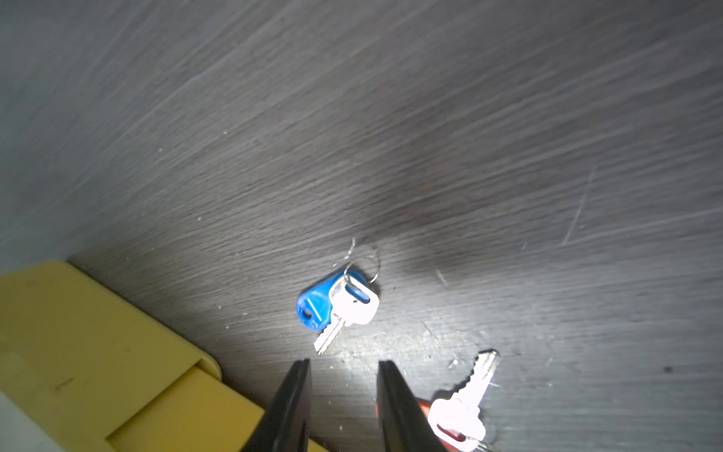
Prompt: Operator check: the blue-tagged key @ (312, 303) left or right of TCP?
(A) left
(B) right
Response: A

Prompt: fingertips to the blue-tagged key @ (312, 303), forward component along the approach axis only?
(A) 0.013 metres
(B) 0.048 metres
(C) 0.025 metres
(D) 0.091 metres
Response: B

